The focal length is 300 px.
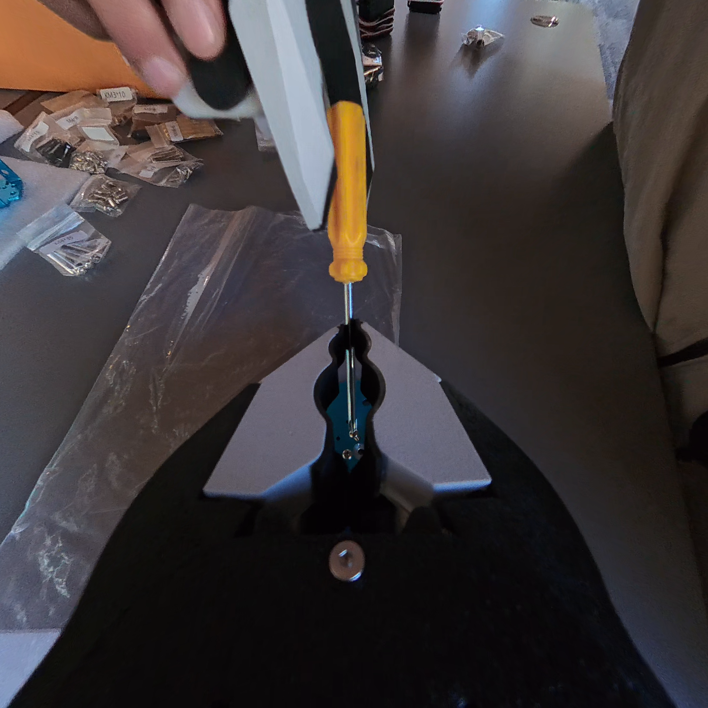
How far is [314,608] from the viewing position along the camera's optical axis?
0.145ft

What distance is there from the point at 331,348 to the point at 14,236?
27.8cm

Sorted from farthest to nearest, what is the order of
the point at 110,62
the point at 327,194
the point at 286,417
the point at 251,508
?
the point at 110,62 → the point at 327,194 → the point at 286,417 → the point at 251,508

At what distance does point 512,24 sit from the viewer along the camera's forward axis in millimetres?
391

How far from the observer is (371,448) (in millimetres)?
76

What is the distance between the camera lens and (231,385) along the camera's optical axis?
0.17 meters

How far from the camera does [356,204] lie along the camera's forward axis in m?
0.12

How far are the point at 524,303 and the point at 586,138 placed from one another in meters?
0.21

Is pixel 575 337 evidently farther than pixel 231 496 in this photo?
Yes

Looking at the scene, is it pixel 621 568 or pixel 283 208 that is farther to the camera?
pixel 283 208

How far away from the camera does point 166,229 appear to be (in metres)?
0.23

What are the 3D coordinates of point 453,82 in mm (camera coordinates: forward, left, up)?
(325, -109, 297)

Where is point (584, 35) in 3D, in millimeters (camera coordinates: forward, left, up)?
(377, -292, 405)

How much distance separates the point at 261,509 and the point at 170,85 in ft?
0.47

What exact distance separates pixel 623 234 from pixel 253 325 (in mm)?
281

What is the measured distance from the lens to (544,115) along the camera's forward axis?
11.67 inches

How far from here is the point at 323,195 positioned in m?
0.11

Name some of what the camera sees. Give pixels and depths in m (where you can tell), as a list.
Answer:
- clear plastic bag [184,337]
- blue round metal plate [343,429]: 0.160 m
- dark table [498,229]: 0.228 m
- yellow-handled screwdriver [346,199]: 0.121 m
